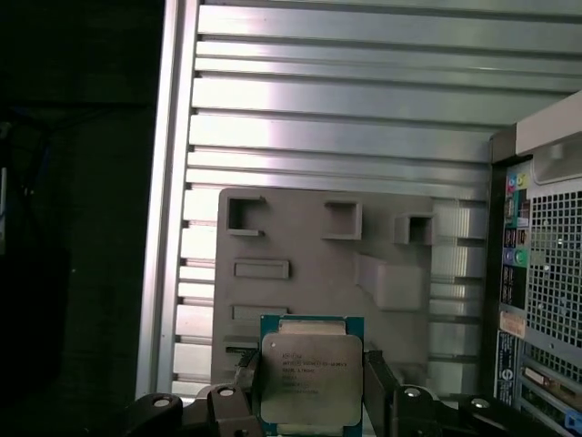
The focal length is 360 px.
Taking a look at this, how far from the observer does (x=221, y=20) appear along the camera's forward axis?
0.381 m

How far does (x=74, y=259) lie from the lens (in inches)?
48.08

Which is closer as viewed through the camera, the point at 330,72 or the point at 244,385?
the point at 244,385

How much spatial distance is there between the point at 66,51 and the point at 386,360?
144.1cm

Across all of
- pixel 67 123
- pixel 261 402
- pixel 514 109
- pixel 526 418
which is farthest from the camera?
pixel 67 123

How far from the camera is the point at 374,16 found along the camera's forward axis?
375 millimetres

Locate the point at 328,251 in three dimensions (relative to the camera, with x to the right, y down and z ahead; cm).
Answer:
(3.9, 2.8, 36.4)

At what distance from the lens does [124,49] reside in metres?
1.228

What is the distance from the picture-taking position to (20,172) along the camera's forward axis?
118.3 centimetres

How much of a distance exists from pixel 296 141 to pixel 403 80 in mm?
128

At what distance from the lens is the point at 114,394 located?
1.197 m

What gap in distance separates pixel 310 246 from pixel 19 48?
1.456m

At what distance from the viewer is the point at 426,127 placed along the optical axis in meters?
0.371

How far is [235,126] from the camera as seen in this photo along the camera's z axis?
377mm

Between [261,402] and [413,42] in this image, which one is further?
[413,42]

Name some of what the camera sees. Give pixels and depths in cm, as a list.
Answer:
- grey plastic fixture block (318,265): 36.4 cm
- cpu (311,377): 15.0 cm

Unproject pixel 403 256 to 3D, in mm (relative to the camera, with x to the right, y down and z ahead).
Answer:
(114, 33, 362)

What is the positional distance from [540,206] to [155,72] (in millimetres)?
1238
